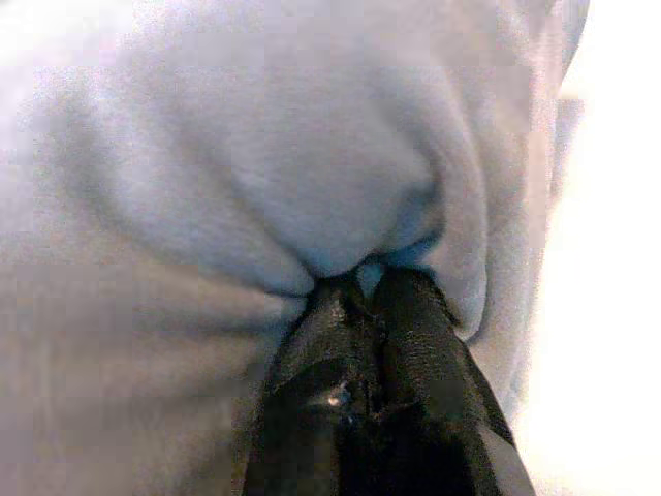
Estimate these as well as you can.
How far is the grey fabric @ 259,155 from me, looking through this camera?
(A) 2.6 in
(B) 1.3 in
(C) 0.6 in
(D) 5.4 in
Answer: A
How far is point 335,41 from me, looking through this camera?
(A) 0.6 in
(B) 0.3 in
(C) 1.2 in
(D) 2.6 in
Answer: D
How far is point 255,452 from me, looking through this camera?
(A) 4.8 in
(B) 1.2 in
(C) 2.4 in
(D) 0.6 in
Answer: C
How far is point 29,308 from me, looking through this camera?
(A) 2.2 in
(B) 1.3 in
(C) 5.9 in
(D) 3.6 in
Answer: A
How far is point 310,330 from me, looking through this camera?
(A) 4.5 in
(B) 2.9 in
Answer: B
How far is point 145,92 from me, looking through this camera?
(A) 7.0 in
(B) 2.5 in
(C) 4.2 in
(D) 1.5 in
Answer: B
